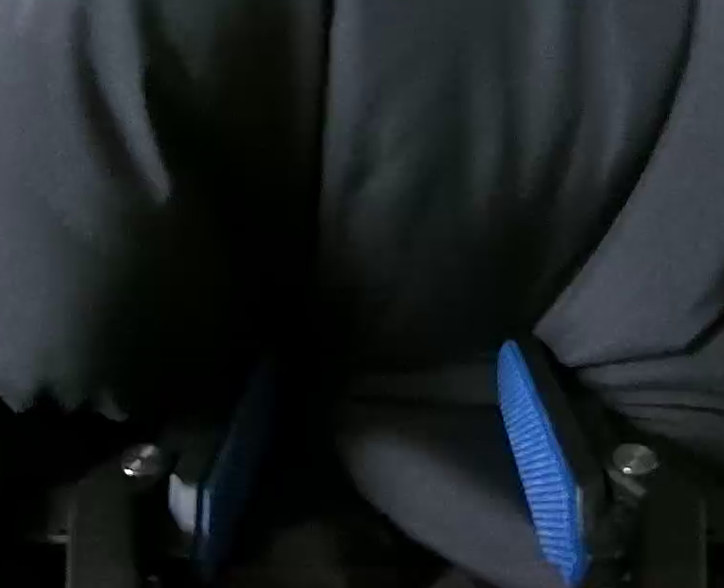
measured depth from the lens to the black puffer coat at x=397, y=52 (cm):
8
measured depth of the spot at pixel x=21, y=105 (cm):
7
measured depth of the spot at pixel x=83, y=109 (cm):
7
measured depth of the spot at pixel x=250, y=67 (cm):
8
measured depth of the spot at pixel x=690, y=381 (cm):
10
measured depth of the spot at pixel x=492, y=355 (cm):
12
